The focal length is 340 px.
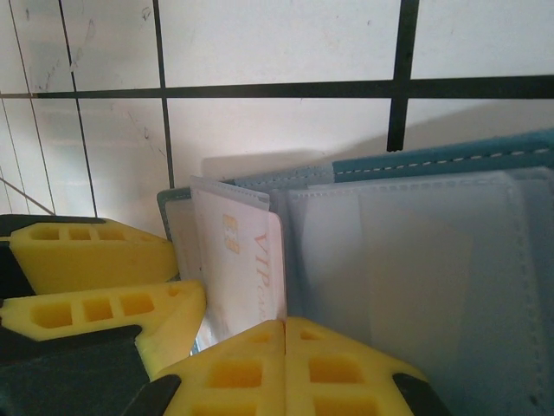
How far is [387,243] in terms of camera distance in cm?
7.5

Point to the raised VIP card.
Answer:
(247, 261)

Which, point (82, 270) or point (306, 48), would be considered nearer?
point (306, 48)

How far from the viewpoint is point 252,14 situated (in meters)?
0.10

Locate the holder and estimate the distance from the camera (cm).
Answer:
(450, 156), 6.9 cm

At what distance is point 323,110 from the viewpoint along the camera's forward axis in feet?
0.29

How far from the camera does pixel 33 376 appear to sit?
0.08m

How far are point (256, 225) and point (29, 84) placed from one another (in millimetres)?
266

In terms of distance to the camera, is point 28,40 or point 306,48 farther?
point 28,40

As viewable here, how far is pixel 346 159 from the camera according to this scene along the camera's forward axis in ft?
0.29

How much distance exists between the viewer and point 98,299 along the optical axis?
0.11 m

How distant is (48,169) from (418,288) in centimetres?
30.4

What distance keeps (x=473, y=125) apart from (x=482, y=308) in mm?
35

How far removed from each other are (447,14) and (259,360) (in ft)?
0.26

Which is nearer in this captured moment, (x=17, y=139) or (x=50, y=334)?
(x=50, y=334)

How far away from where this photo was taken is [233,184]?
12.1 centimetres

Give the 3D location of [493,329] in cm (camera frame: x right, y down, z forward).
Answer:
(4.0, 2.2, 6.2)

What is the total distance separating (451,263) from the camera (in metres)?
0.07

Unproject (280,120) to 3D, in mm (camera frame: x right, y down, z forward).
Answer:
(1, -27, 100)
